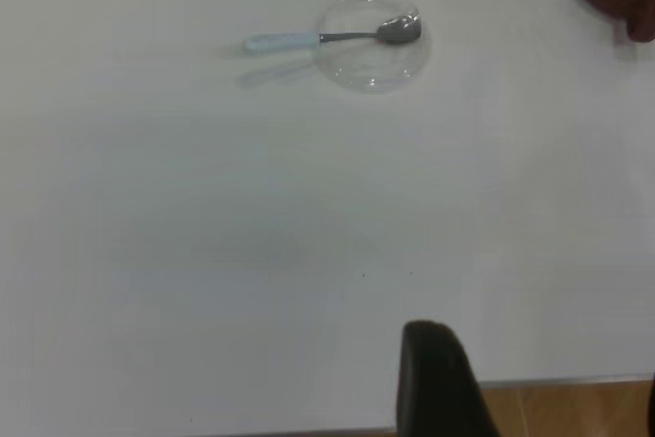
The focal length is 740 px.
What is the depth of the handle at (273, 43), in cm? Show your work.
True size ≈ 5.6 cm
Opposite edges: (244, 45), (318, 40)
Size in pixels = √((318 - 244)² + (45 - 40)²) = 74 px
Distance from the camera = focal length · true size / size in pixels = 740 · 5.6 / 74 = 56.0 cm
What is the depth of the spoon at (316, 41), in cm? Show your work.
True size ≈ 13.2 cm
Opposite edges: (248, 51), (420, 27)
Size in pixels = √((420 - 248)² + (51 - 27)²) = 174 px
Distance from the camera = focal length · true size / size in pixels = 740 · 13.2 / 174 = 56.1 cm
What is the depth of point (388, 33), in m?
0.562
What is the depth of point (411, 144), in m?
0.526
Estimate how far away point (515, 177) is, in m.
0.515
